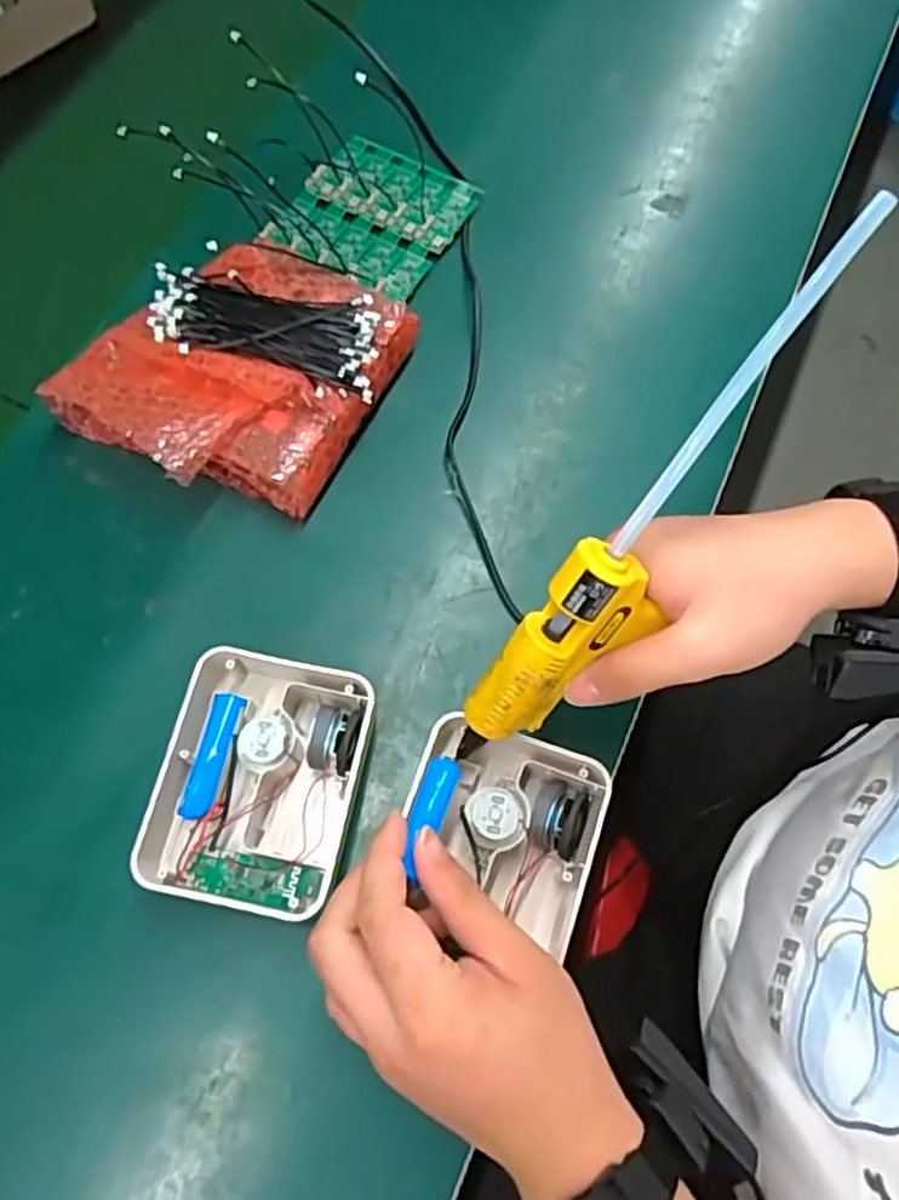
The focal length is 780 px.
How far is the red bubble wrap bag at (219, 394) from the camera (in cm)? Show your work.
Edge pixels: (48, 377), (317, 503)
Physical span ≈ 19.5 cm
Span in pixels = √((317 − 48)² + (503 − 377)²) = 297 px
Depth = focal length × physical span ÷ span in pixels = 780 × 19.5 ÷ 297 = 51.2 cm
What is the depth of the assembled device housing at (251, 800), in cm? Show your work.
Edge pixels: (286, 660), (223, 907)
Physical span ≈ 13.9 cm
Span in pixels = √((286 − 223)² + (907 − 660)²) = 255 px
Depth = focal length × physical span ÷ span in pixels = 780 × 13.9 ÷ 255 = 42.5 cm
